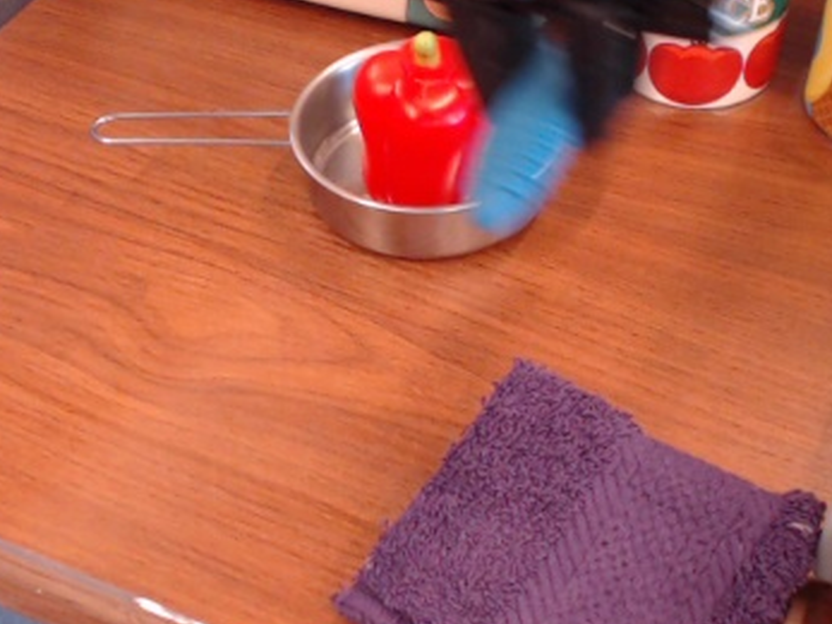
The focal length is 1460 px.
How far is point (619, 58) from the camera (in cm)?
36.9
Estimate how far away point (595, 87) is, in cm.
38.1
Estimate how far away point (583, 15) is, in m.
0.36
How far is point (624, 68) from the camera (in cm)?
37.2
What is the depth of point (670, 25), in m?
0.36
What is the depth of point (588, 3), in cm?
36.2
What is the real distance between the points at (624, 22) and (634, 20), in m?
0.006
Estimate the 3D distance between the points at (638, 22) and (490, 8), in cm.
4.0
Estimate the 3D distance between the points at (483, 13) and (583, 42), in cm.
3.1
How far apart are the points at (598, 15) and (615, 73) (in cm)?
1.8
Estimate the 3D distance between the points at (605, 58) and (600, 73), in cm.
0.6
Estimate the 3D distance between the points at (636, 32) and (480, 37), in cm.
4.2
